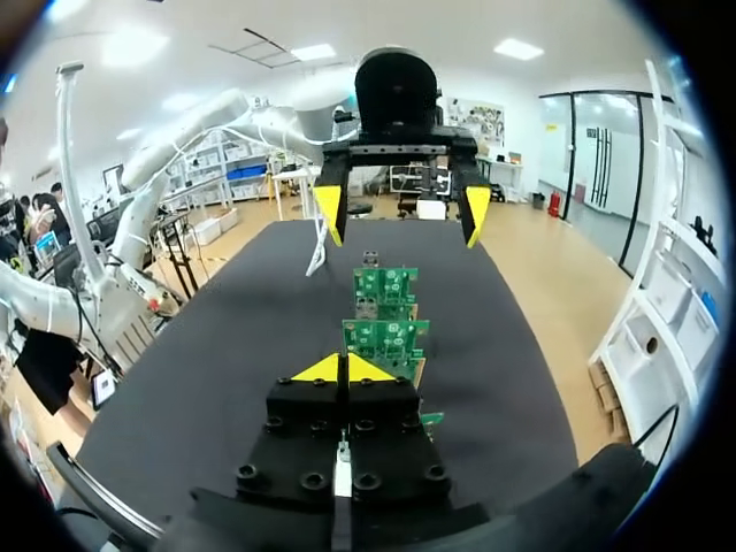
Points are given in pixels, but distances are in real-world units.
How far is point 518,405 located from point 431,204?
259.1cm

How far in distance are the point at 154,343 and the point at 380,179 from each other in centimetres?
405.1

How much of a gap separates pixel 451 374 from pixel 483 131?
4.642 metres

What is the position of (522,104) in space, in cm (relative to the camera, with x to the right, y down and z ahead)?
(317.3, -305.8, 289.4)

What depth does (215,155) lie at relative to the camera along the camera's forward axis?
395.2 centimetres

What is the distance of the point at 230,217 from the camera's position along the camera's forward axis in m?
3.102

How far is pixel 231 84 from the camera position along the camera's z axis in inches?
124.56

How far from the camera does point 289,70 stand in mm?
3123

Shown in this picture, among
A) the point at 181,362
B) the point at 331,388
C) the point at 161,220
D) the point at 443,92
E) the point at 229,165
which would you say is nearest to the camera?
the point at 331,388

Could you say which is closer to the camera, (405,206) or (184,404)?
(184,404)

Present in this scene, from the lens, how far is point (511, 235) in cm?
240.1

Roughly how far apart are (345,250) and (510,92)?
15.891 feet

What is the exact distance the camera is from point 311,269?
1.701 feet

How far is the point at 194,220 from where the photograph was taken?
3.504 m

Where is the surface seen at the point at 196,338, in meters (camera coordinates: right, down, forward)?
(-0.274, 0.124, 0.351)

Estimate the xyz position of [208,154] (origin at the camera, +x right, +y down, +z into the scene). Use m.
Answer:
(-2.929, -2.317, 3.949)

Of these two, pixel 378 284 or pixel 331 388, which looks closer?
pixel 331 388

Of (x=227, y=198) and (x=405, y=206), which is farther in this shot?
(x=227, y=198)

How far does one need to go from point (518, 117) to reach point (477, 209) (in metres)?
5.028

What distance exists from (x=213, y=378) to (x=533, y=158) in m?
5.372

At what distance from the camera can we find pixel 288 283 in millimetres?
492

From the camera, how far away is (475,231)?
13.7cm

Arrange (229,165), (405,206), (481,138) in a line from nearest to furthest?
(405,206) < (481,138) < (229,165)
